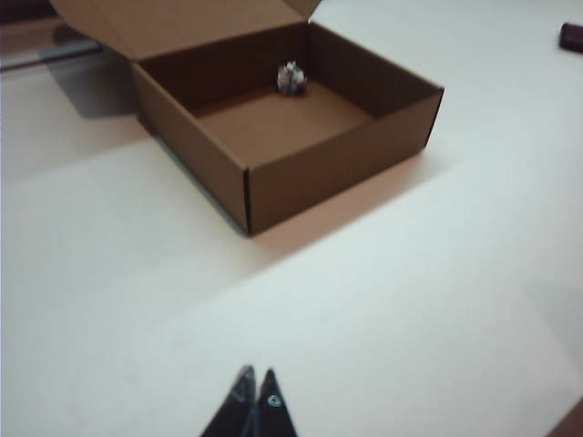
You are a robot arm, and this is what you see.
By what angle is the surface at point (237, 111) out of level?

0°

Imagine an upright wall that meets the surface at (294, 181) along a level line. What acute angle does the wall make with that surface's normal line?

90°

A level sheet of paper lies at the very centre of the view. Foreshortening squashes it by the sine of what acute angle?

46°

